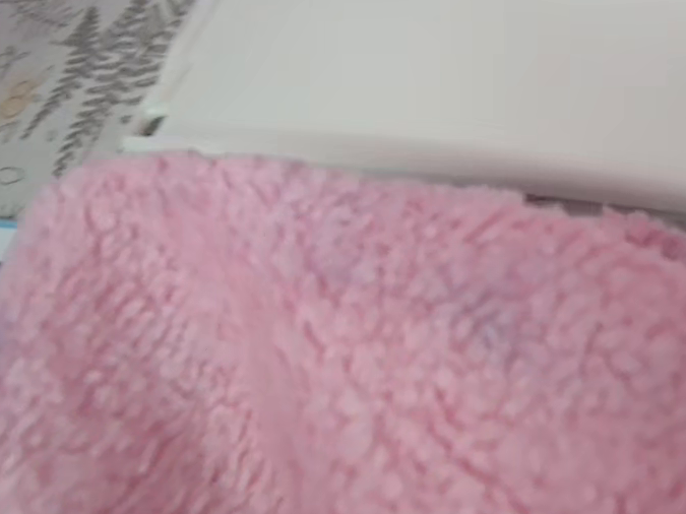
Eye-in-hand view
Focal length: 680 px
- Can you tell how far the surface at [137, 278] is from the camera? Answer in cm. Number only.
= 9.1
- depth from camera for the surface at [680, 213]
Answer in cm. Number only.
= 11.2
- camera to the surface at [480, 64] distance pls
Answer in cm. Number only.
= 14.2
- What is the distance between the camera and the surface at [490, 281]? Answer in cm. Number only.
= 7.1
- Give me the range from the camera to the surface at [314, 257]. Answer in cm. Number only.
= 8.1
